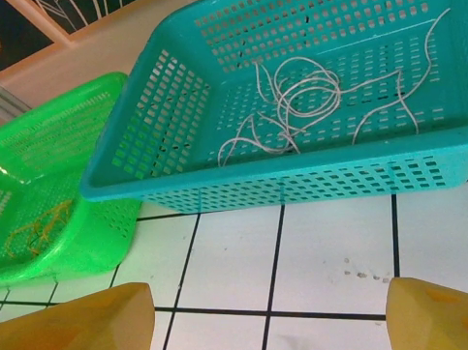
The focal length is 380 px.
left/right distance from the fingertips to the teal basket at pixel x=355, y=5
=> 0.096 m to the right.
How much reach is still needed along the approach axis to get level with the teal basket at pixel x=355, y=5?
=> 0.356 m.
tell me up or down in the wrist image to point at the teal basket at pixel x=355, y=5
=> Up.
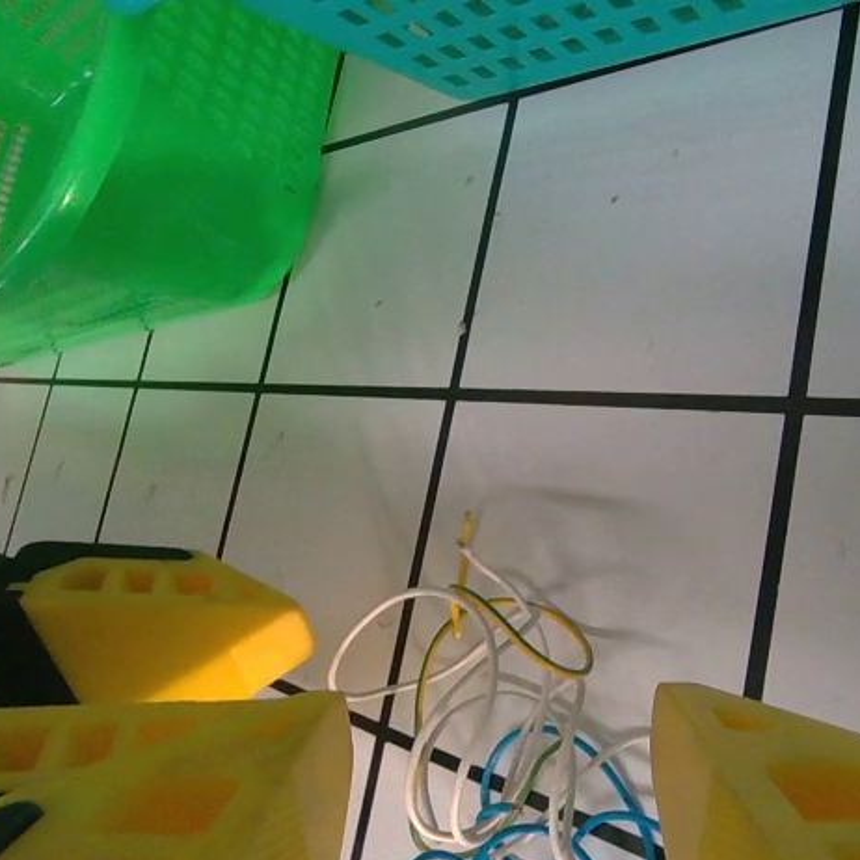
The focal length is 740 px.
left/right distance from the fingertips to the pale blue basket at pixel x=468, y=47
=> 0.006 m to the left.
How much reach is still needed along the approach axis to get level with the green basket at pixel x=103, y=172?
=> 0.138 m.
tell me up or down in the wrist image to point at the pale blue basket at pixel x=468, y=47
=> Up.
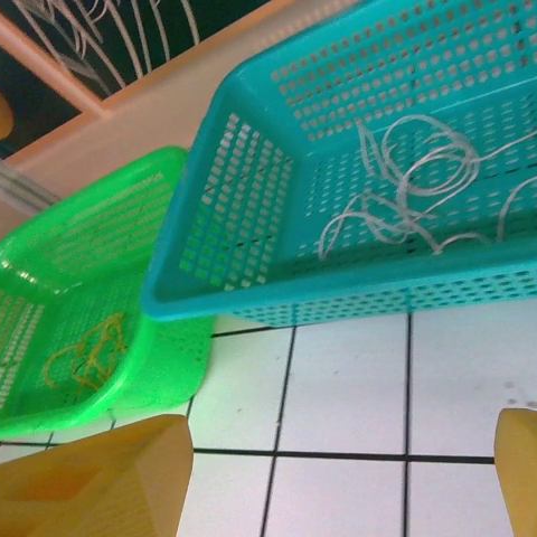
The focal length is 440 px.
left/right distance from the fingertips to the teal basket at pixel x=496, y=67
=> 0.130 m to the right.
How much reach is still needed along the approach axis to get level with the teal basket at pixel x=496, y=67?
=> 0.322 m.
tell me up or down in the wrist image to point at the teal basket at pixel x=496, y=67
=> Up.
